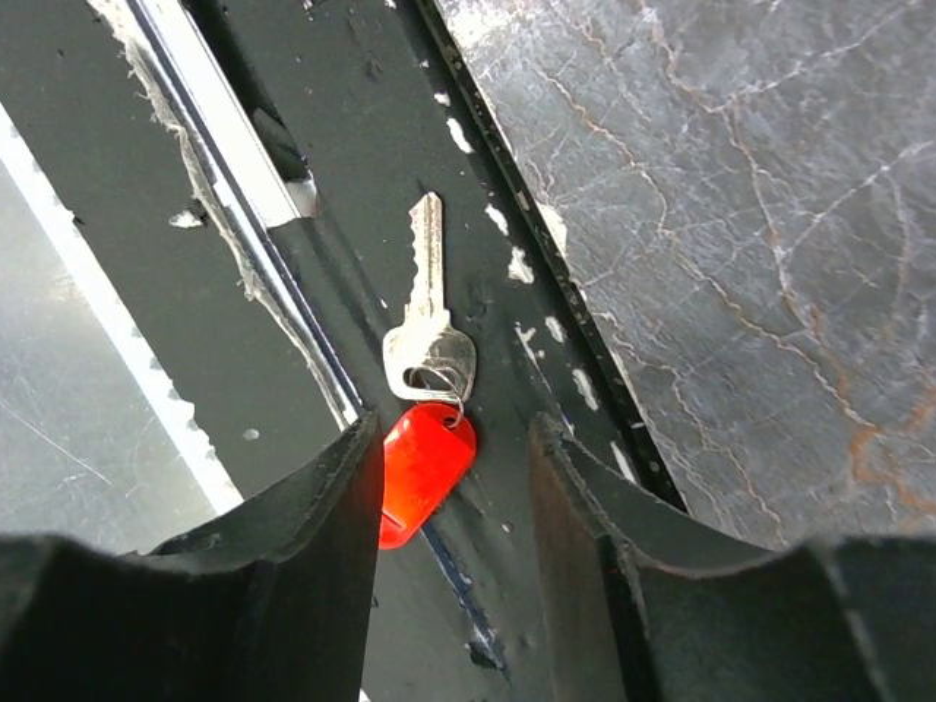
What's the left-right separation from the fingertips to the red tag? 7 mm to the left.
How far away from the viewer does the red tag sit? 162 mm.
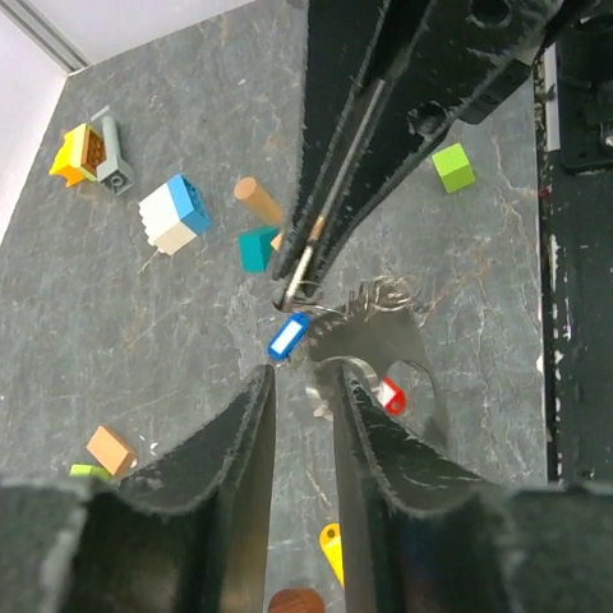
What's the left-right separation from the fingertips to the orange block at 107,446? 183 mm to the left.
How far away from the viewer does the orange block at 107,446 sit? 507 mm.
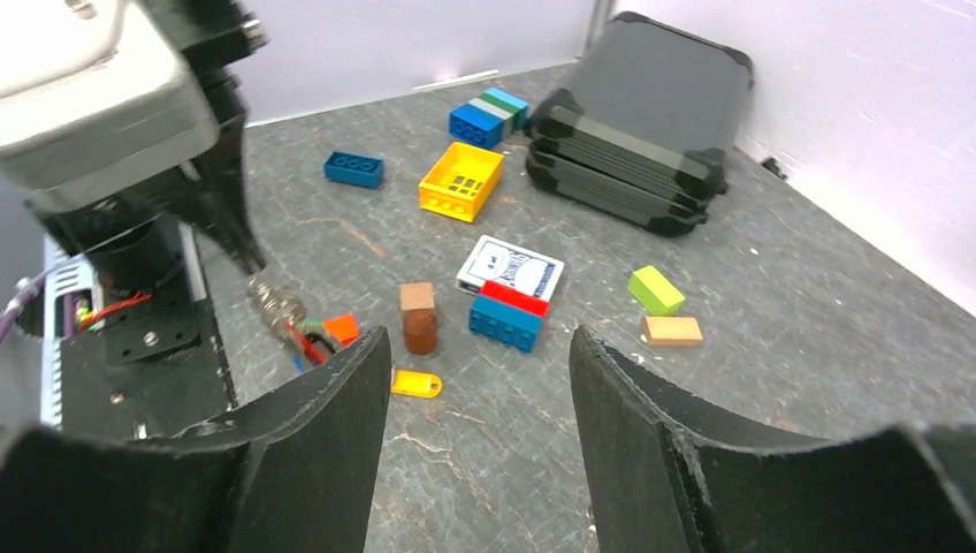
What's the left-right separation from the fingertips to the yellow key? 55 mm to the left.
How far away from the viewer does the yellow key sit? 419 mm.
